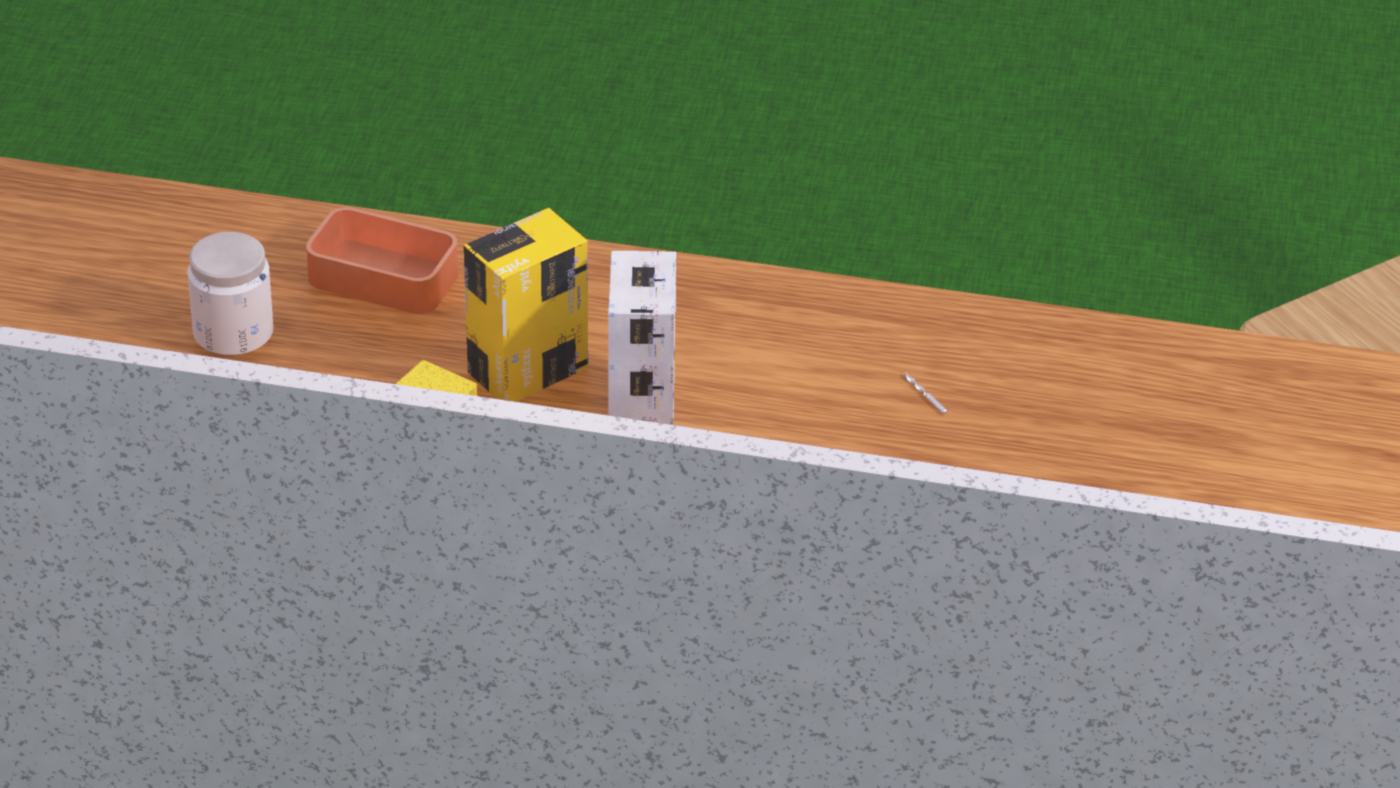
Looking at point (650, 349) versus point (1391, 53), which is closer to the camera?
point (650, 349)

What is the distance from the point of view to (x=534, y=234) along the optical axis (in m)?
3.580

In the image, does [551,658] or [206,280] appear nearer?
[551,658]

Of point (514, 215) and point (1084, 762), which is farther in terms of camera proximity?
point (514, 215)

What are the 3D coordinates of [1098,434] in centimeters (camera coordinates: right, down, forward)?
(37.7, 3.8, 361.2)

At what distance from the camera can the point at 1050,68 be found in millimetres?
5630

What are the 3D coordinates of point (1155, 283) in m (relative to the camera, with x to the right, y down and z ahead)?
(0.625, -0.152, 5.243)

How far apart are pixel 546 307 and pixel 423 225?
24.3cm

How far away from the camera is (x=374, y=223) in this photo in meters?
3.793

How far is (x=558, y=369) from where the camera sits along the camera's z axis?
364.8 cm

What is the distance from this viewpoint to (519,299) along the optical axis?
3560mm

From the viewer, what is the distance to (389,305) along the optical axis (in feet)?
12.275

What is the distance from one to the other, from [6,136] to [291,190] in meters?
0.434

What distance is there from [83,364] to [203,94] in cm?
273.0

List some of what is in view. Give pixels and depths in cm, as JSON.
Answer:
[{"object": "tray", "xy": [382, 260], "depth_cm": 379.5}]

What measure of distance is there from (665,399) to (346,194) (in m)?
1.890

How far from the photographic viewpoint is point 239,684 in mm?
3050

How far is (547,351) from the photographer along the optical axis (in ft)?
11.891
